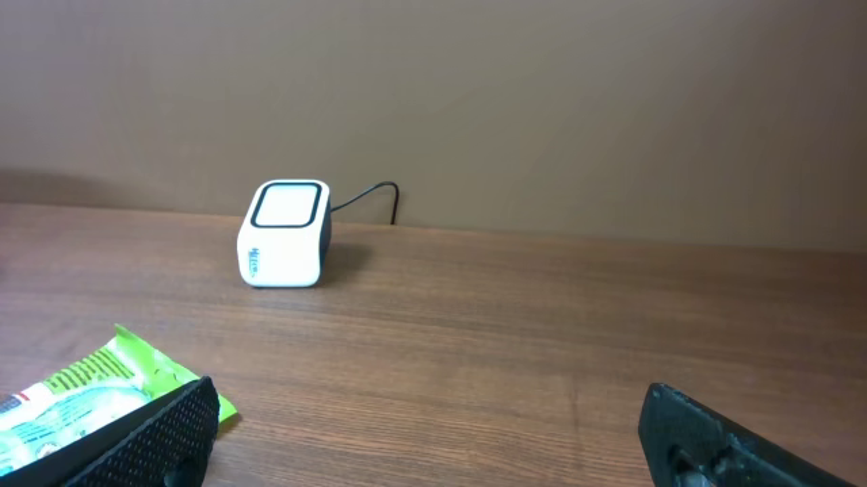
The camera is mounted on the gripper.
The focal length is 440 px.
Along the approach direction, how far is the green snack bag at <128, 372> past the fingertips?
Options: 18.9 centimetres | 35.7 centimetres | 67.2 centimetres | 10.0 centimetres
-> 18.9 centimetres
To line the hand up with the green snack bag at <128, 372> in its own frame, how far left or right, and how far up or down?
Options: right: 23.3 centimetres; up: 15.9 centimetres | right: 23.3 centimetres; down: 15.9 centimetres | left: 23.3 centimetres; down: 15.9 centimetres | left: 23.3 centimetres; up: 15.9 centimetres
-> left: 23.3 centimetres; down: 15.9 centimetres
